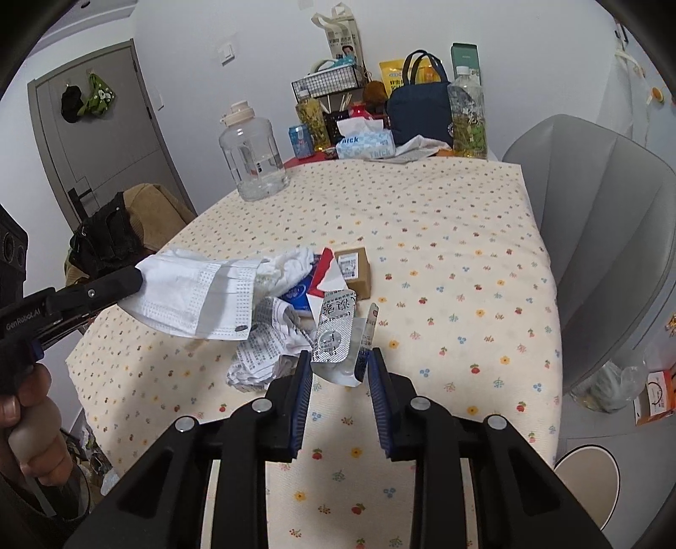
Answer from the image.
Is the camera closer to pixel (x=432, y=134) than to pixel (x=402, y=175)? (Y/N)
N
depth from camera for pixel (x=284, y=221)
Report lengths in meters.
0.406 m
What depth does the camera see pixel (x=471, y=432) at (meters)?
0.066 m
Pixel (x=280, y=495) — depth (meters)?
0.126 m
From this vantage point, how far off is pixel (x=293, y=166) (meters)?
0.707 m
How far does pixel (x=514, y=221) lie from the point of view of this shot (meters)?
0.283 m
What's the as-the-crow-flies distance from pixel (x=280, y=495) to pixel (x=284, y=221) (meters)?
0.374 m
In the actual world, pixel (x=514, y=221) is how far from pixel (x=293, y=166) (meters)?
0.628 m
